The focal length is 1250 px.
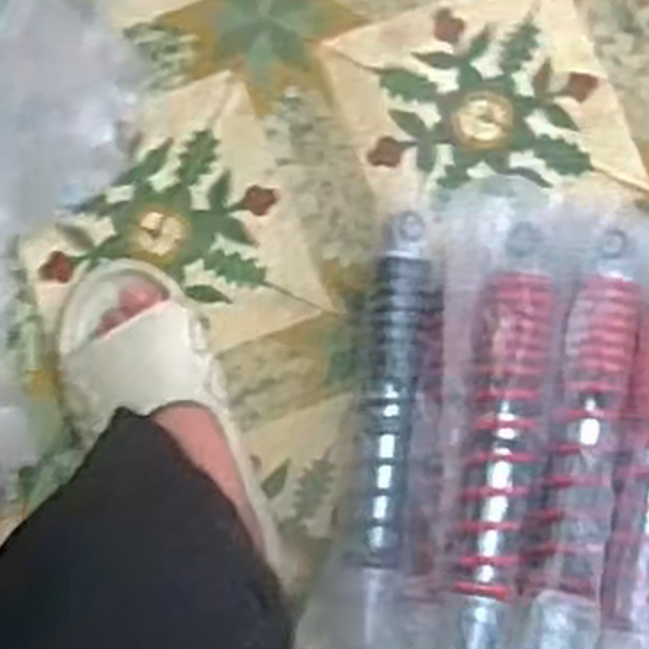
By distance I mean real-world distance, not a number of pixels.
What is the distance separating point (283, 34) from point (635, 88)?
294 millimetres

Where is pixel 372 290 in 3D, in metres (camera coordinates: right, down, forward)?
(0.037, -0.026, 0.970)

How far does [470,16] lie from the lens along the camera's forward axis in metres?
1.041

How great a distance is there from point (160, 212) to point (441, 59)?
0.856 feet

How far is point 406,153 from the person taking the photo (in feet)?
3.341

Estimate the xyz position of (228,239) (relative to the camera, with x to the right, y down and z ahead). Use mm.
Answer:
(-77, -68, 1013)

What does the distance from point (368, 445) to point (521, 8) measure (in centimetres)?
39.0

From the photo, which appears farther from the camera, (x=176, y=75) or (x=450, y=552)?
(x=176, y=75)

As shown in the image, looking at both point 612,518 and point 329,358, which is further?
point 329,358

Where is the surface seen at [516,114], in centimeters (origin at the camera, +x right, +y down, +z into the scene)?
(15.8, -17.2, 103.7)

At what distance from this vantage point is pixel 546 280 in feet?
3.007

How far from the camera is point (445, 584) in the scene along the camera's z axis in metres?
0.903

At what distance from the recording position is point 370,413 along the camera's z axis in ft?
3.103

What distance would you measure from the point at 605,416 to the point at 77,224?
0.441 m

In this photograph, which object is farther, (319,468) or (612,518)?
(319,468)

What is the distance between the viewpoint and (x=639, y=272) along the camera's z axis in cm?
92.6

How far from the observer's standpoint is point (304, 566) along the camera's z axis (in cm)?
96.9

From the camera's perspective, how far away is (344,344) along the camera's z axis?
0.981 meters

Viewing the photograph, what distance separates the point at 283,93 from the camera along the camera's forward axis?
102.7 centimetres

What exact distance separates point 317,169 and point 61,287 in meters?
0.226

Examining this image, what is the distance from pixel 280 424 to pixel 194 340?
0.094 metres
